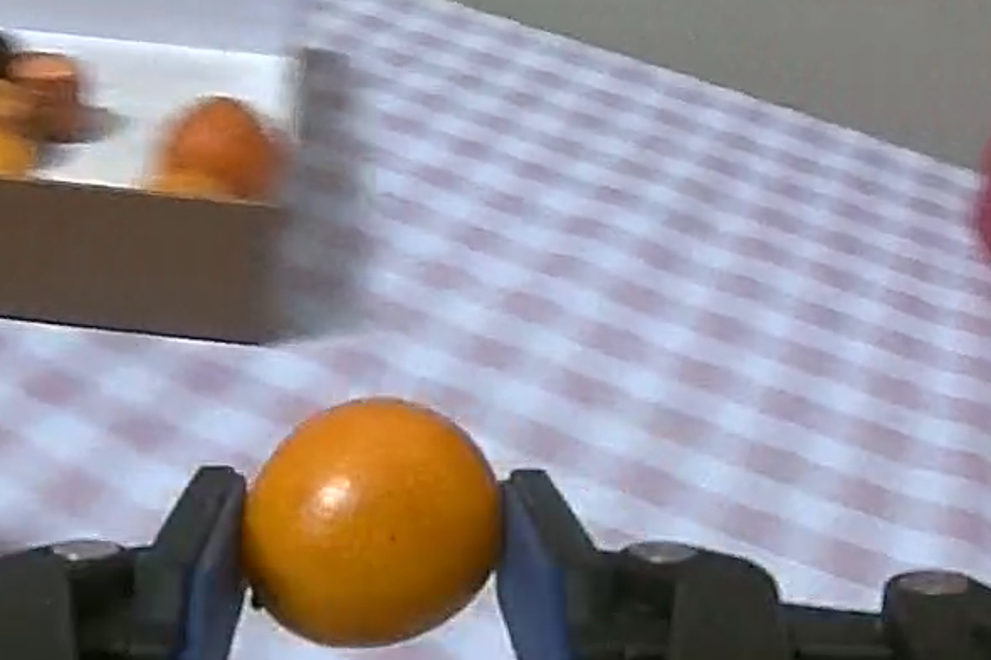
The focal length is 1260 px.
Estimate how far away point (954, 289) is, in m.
0.438
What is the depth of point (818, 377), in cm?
37.7
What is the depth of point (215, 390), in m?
0.337
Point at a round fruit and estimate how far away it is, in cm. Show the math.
Pixel: (370, 521)
Opposite edges: (372, 398), (372, 645)
Size in the image = 645 − 398 = 247 px
True size ≈ 2.8 cm
Distance from the camera = focal length × true size ÷ size in the image = 1260 × 2.8 ÷ 247 = 14.3 cm
